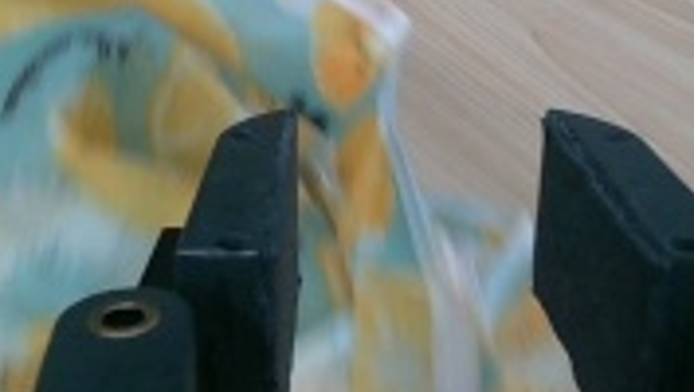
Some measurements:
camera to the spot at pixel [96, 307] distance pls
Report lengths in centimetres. about 7.0cm
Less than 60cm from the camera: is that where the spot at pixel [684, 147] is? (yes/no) yes
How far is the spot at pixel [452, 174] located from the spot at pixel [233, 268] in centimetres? about 21.0cm
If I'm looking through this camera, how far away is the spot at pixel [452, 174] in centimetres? about 27.8cm
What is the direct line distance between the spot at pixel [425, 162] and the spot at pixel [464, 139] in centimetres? about 1.7cm
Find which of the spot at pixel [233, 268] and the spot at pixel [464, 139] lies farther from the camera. the spot at pixel [464, 139]
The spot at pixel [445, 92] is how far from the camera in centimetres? about 29.8cm
